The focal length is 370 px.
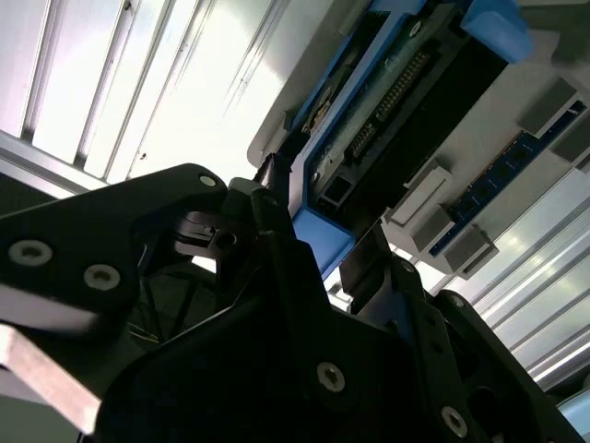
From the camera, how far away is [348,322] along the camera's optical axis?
0.087 meters

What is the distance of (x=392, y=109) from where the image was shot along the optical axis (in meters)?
0.107

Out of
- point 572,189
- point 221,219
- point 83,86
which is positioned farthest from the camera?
point 572,189

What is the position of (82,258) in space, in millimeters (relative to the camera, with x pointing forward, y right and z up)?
(65, -38, -7)

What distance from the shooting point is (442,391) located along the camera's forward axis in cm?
7.2

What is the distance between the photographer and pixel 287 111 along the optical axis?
10.03 inches

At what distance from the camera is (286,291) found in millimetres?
77

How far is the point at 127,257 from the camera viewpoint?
0.070 meters

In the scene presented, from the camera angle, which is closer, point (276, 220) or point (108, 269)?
point (108, 269)

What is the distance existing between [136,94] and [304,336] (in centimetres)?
24.7

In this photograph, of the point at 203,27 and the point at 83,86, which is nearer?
the point at 203,27

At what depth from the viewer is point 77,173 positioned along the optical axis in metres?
0.286

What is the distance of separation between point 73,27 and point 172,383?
0.265 metres

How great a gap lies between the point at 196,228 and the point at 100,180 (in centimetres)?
24.3

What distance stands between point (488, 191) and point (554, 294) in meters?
0.163

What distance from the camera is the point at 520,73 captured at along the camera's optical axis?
23.5cm

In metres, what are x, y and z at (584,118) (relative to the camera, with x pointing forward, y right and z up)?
(0.247, 0.199, 0.069)

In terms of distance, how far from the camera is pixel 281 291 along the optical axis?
77 millimetres

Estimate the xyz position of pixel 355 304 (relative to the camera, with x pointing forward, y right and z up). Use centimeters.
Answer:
(12.4, 2.1, -2.9)

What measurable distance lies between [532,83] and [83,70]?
0.303 m

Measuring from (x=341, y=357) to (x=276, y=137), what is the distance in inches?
8.05

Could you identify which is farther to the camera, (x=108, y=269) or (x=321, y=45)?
(x=321, y=45)

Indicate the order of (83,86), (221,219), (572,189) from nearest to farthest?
(221,219) → (83,86) → (572,189)
